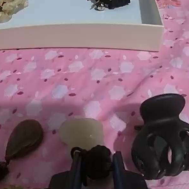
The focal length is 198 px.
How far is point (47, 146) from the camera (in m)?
0.146
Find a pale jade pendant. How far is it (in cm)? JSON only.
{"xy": [81, 132], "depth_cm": 14.9}
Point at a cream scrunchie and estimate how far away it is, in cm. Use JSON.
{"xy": [6, 8], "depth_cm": 28.6}
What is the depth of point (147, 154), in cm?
11.5
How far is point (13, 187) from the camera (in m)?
0.126
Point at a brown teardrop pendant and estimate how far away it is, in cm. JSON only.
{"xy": [24, 140], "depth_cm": 14.5}
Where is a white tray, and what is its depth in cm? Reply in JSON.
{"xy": [48, 43], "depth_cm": 22.1}
